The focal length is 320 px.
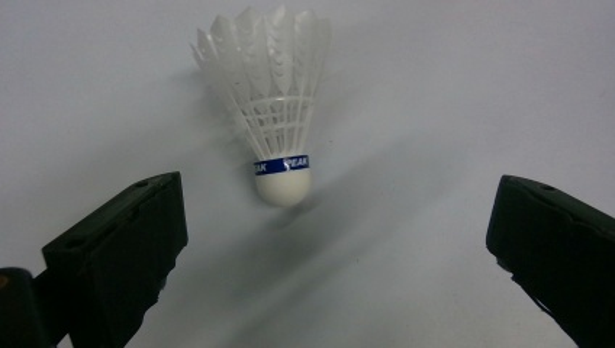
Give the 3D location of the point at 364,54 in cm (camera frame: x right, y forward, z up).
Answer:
(3.3, 18.1, 6.9)

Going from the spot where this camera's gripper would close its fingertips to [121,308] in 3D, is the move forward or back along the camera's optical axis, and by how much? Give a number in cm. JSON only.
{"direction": "back", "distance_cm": 4.9}

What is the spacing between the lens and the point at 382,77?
0.586 ft

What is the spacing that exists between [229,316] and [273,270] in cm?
2.8

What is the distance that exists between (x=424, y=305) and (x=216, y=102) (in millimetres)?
146

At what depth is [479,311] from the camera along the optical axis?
0.511ft

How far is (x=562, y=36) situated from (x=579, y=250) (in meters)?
0.20

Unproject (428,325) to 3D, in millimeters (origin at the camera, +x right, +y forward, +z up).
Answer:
(59, 151, -73)

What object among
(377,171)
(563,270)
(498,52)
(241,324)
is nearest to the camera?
(563,270)

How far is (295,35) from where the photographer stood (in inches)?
4.84

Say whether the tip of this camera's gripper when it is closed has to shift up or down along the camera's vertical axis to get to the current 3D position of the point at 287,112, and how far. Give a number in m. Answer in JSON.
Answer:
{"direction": "up", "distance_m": 0.033}

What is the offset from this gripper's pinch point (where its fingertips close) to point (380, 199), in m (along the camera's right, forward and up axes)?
(0.028, 0.049, -0.005)

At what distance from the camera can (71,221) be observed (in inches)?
5.67

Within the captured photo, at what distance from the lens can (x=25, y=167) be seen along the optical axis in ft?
0.48

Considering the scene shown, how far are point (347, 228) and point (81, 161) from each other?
0.436 ft

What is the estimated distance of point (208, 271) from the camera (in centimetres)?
14.6

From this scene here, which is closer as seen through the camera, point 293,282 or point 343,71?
point 293,282

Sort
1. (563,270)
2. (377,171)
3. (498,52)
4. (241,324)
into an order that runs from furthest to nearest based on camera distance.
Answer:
(498,52), (377,171), (241,324), (563,270)

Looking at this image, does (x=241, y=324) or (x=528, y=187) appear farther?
(x=241, y=324)

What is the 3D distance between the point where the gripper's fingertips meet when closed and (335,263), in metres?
0.05

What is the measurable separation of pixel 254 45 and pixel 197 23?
0.07 metres

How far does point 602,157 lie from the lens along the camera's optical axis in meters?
0.18

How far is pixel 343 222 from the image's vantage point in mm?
158

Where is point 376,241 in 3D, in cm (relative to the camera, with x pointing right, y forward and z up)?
(3.4, 15.8, -3.4)

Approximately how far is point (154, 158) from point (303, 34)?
0.09 metres

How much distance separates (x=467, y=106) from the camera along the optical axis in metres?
0.18

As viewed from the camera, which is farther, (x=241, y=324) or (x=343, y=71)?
(x=343, y=71)
